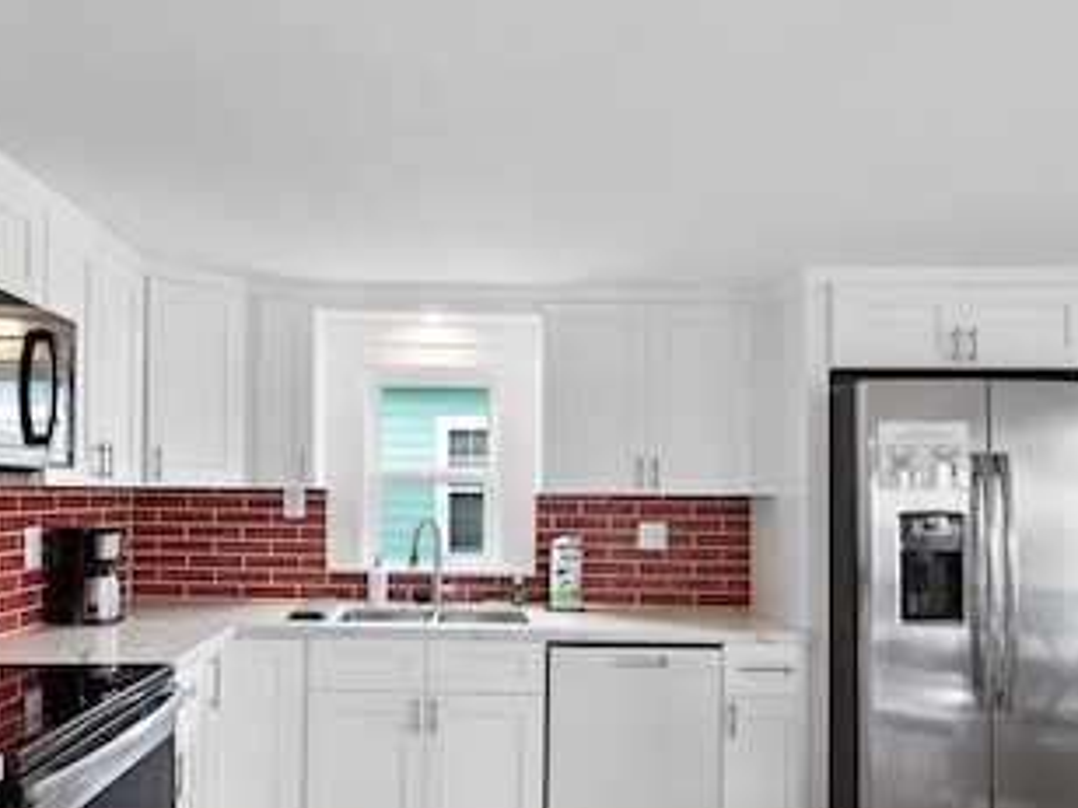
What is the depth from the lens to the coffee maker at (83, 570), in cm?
326.4
